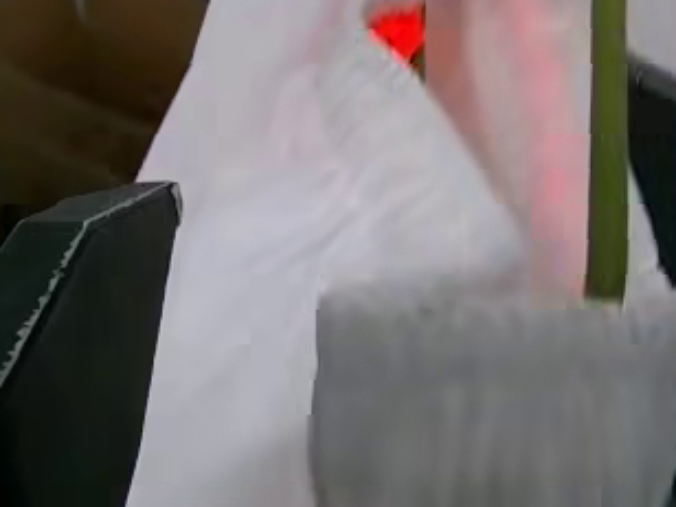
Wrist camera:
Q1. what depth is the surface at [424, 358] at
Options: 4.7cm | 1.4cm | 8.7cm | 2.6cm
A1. 8.7cm

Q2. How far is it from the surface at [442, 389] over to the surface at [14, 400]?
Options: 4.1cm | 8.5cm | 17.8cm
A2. 4.1cm

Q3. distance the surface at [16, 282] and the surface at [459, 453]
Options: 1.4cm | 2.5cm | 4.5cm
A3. 4.5cm

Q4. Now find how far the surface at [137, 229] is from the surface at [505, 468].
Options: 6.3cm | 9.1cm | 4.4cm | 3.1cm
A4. 4.4cm

